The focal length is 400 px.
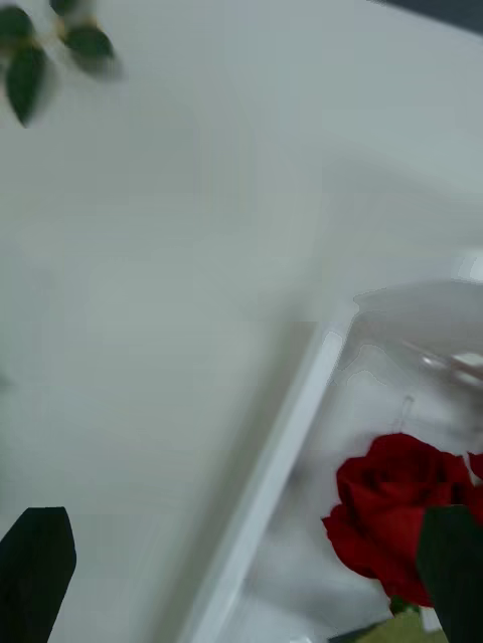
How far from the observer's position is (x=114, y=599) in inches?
10.09

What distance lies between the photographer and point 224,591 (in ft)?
0.711

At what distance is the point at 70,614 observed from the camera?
0.257 metres

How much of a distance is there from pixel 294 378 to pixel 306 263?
0.258 feet

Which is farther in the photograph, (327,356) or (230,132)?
(230,132)

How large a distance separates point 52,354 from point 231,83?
23.3cm

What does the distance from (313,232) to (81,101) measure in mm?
197

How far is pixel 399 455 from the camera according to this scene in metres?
0.231

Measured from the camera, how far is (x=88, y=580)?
0.847ft

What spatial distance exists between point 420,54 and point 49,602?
368 mm

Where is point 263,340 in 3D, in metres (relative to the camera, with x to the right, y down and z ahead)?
(0.018, 0.012, 0.268)

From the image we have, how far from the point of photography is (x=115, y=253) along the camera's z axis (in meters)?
0.278

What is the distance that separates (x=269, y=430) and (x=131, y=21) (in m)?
0.317

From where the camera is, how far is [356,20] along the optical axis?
0.287 meters

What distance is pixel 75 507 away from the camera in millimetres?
263

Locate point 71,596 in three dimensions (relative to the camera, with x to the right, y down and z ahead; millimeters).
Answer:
(-108, 181, 258)

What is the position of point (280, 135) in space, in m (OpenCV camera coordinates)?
(0.031, -0.134, 0.281)

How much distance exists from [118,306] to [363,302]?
0.531ft

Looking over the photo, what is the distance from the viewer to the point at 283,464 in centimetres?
22.1
